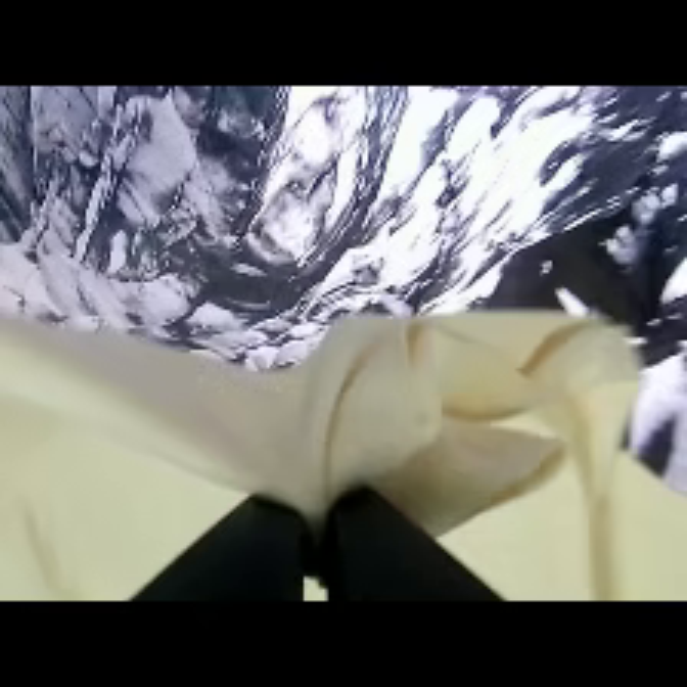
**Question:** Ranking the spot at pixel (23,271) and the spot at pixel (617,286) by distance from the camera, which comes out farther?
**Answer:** The spot at pixel (23,271)

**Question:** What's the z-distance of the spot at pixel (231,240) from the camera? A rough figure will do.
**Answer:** Roughly 355 millimeters

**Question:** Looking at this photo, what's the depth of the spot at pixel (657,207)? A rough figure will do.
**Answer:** Roughly 268 millimeters

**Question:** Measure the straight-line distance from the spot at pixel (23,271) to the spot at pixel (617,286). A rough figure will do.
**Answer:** Roughly 329 millimeters

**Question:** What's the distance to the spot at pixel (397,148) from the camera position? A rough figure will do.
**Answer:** Roughly 308 millimeters

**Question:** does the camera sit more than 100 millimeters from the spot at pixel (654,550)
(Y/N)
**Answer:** Y

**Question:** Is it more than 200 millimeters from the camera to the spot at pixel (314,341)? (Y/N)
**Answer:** Y

